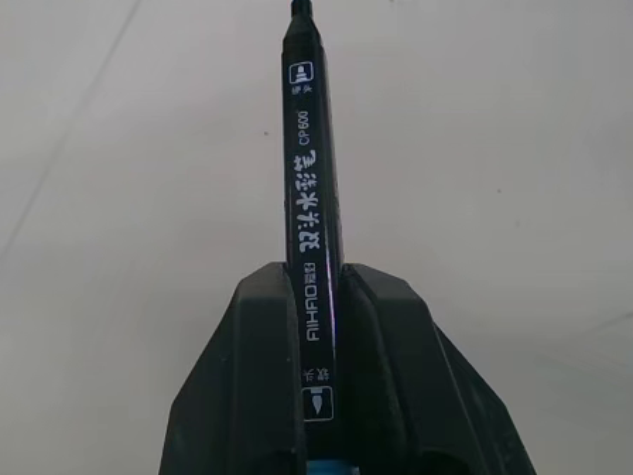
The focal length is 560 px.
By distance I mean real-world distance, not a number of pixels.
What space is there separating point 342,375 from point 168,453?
0.030m

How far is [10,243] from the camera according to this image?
23.7cm

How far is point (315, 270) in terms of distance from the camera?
9.1cm

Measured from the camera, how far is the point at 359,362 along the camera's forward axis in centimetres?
7.7

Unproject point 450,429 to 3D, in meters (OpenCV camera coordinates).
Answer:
(0.014, 0.021, 0.062)

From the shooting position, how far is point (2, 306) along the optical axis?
0.220m

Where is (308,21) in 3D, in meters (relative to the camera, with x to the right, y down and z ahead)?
(-0.002, -0.046, 0.119)

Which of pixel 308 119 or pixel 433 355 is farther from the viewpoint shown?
pixel 308 119

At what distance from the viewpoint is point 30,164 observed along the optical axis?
0.856 ft

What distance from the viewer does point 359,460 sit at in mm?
74

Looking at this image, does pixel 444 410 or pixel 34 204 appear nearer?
pixel 444 410

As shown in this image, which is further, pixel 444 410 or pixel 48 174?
pixel 48 174

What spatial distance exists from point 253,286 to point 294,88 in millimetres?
48

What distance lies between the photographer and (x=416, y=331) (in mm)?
73

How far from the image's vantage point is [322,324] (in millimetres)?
86

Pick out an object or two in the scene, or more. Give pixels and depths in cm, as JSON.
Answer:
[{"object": "stiff marker", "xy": [311, 166], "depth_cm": 10.2}]

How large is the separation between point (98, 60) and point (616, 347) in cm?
27.0
